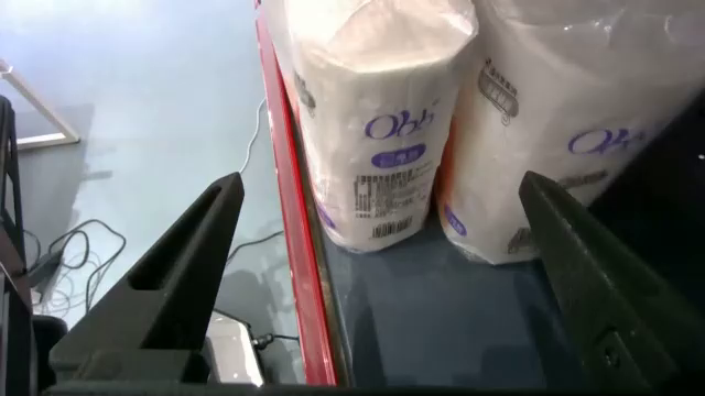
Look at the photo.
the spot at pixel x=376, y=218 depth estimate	20 centimetres
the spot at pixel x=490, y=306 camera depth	23 centimetres
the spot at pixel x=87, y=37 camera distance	168 centimetres
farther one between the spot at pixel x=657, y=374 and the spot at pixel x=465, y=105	the spot at pixel x=465, y=105
